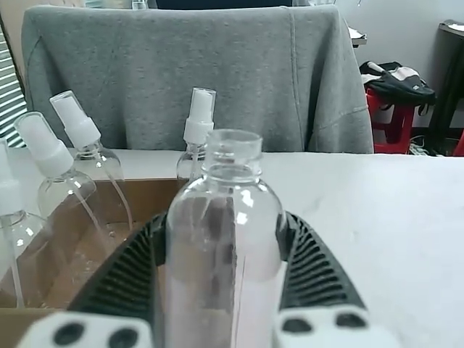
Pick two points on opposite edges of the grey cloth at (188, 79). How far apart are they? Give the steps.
Real size ≈ 52.4 cm
Opposite edges: (25, 79), (361, 79)
Size in pixels = 361 - 25 = 336 px
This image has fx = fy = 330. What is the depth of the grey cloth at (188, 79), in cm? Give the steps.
Depth = focal length × real size / size in pixels = 330 × 52.4 / 336 = 51.5 cm
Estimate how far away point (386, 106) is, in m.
1.894
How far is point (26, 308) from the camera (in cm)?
21.4
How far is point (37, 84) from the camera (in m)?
0.523
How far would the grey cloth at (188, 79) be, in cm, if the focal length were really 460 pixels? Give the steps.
Depth = focal length × real size / size in pixels = 460 × 52.4 / 336 = 71.7 cm
